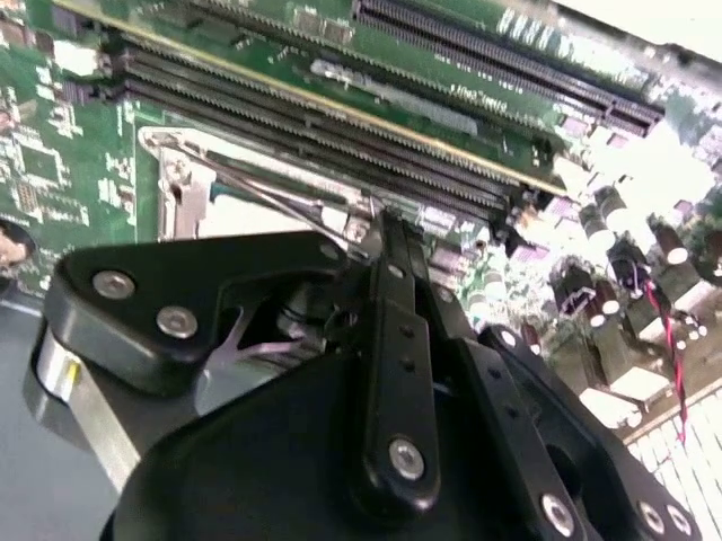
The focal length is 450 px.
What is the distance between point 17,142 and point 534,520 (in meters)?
0.207

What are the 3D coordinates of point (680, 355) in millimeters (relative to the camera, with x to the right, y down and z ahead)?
(120, 33, 165)

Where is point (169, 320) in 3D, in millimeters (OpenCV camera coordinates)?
(-30, 8, 71)

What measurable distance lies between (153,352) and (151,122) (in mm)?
117

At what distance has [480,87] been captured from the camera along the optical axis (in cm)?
13.2

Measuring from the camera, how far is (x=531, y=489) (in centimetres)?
6.6

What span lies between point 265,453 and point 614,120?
124mm

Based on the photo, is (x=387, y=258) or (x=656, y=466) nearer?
(x=387, y=258)

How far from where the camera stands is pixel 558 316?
18.6 centimetres

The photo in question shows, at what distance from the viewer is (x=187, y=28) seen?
0.367ft

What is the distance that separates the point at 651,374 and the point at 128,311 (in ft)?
0.565

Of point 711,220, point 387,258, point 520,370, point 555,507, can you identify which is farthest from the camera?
point 711,220

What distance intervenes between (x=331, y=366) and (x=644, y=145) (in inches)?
4.76

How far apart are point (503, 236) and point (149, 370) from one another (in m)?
0.117

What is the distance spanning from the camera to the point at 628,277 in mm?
151

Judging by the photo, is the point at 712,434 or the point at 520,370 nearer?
the point at 520,370

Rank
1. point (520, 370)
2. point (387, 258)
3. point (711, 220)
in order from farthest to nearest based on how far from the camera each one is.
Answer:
point (711, 220) → point (387, 258) → point (520, 370)

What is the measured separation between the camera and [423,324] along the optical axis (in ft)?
0.319

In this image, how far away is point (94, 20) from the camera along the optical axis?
0.397 feet

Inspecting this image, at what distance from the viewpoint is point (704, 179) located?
0.461ft

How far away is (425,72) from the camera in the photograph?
132 millimetres

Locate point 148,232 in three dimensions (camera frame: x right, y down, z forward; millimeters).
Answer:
(-90, -15, 190)

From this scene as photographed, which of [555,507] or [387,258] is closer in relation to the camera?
[555,507]
